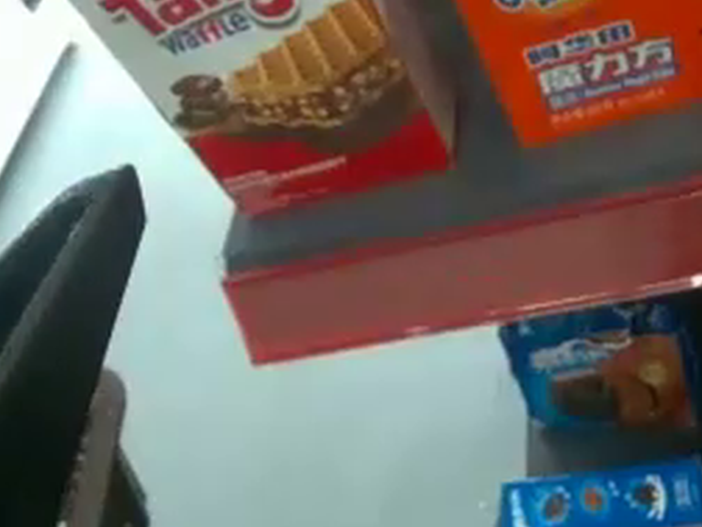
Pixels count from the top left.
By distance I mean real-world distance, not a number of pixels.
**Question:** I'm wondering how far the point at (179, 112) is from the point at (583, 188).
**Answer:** 0.156 m

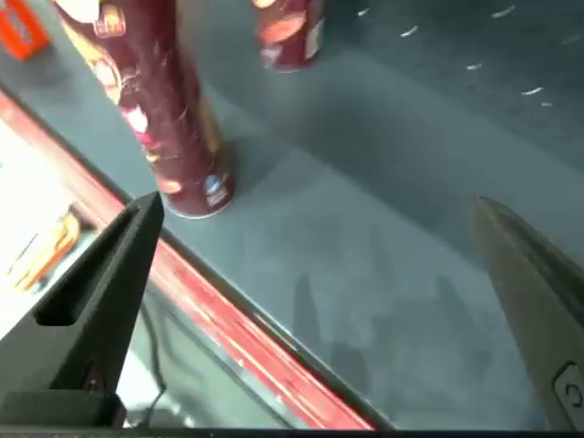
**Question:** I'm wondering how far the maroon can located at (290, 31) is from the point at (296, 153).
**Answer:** 0.117 m

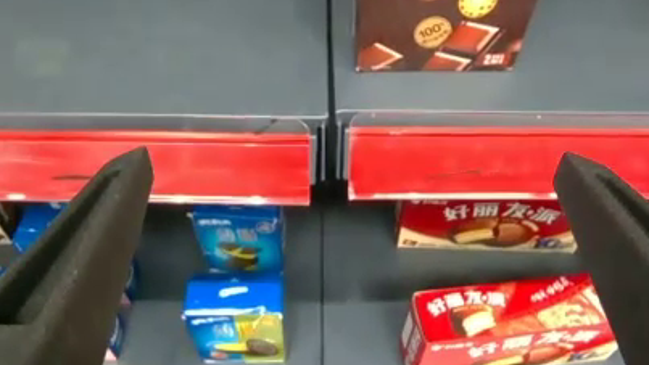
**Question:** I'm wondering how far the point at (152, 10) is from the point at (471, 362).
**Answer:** 0.499 m

